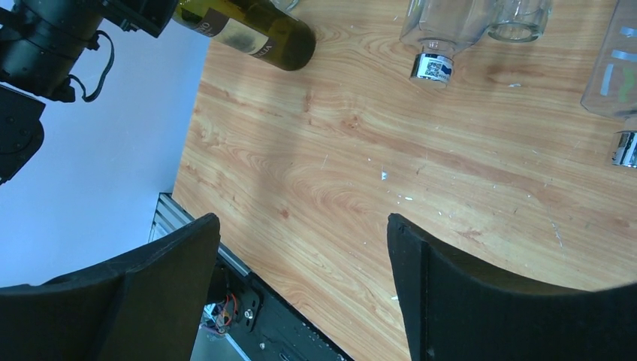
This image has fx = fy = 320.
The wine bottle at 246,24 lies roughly 31 cm from the fingertips.
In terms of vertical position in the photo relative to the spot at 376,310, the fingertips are further up.
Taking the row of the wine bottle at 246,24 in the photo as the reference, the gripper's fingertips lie below it.
